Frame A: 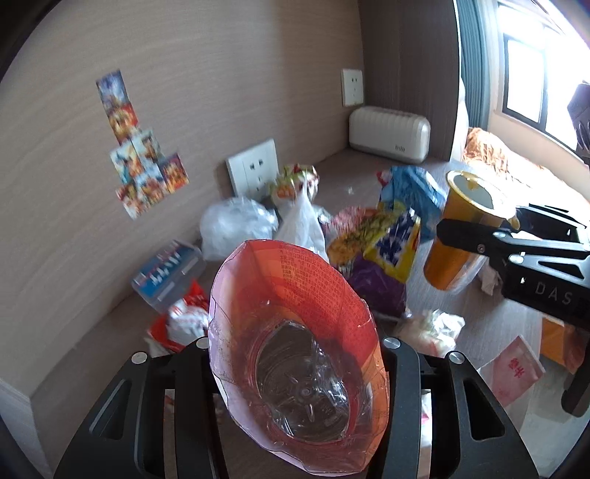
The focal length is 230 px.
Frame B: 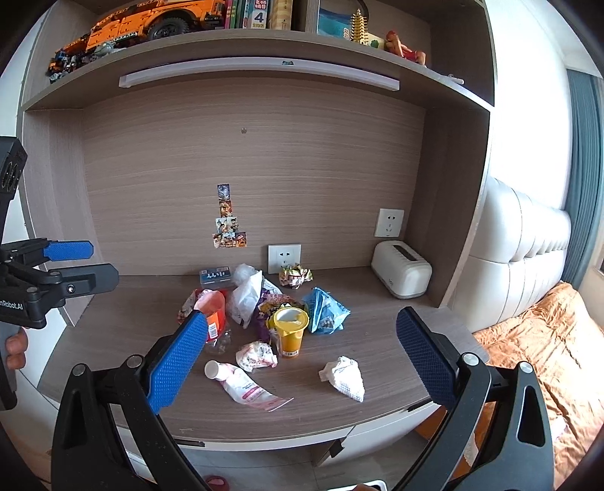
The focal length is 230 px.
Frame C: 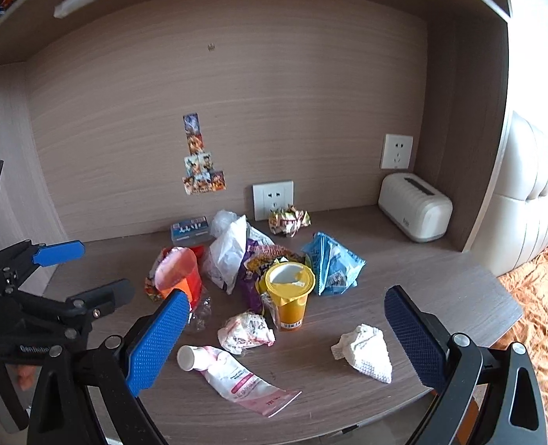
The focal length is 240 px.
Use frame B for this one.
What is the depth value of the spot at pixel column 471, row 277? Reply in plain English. Somewhere near 60.5 cm.
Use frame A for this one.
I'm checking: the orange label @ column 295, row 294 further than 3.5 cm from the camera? Yes.
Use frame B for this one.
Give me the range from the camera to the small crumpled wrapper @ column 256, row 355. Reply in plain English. Somewhere near 34.0 cm.
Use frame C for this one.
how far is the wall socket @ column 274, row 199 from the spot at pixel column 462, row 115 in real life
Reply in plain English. Looks like 44.6 cm.
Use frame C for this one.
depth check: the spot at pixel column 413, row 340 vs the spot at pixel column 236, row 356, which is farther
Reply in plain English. The spot at pixel column 236, row 356 is further away.
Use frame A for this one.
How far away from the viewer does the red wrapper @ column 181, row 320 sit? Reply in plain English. About 13.0 cm.
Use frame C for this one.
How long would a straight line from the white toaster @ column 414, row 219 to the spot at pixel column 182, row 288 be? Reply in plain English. The distance is about 42.8 cm.
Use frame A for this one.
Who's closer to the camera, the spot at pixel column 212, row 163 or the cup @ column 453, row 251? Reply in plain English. The cup @ column 453, row 251 is closest.
